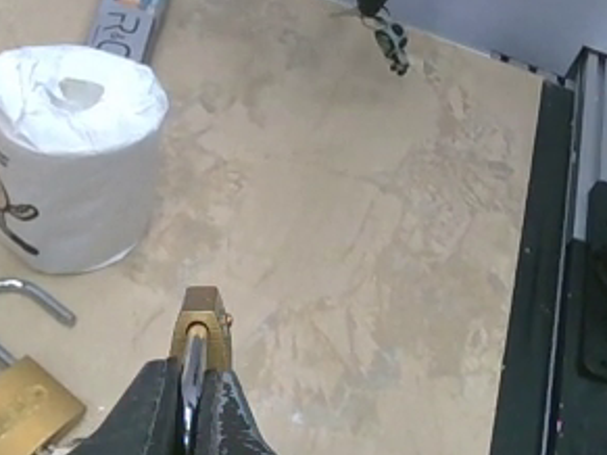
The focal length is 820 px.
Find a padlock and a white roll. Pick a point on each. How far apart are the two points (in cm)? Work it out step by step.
Padlock: pixel (21, 408), depth ~ 46.0 cm
White roll: pixel (71, 111), depth ~ 47.6 cm
Difference in the image plane ~ 17.2 cm
Depth difference = 47.6 - 46.0 = 1.6 cm
Distance = sqrt(difference in the image plane**2 + depth difference**2) = sqrt(17.2**2 + 1.6**2) = 17.3 cm
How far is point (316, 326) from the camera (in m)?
0.551
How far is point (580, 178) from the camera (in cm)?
68.6
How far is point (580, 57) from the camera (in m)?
0.806
